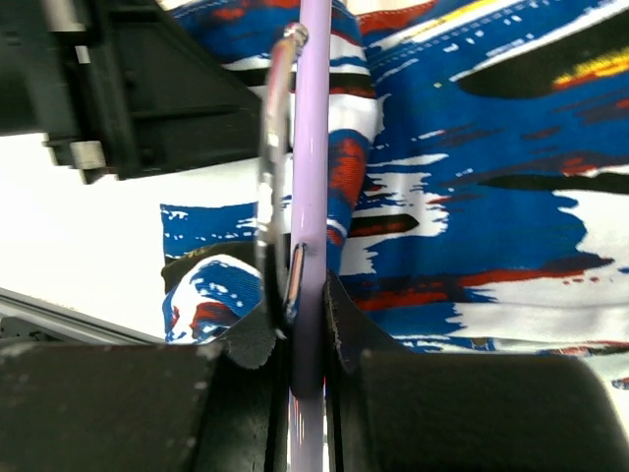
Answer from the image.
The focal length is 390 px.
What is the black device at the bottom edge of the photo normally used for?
It is used for gripping and holding objects.

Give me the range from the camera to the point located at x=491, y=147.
About 18.7 centimetres

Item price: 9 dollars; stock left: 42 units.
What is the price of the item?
The item costs 9 dollars.

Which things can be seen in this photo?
A purple rod, a curved shiny metal piece, patterned fabric and black gripper parts are in view.

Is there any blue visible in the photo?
Yes, there is.

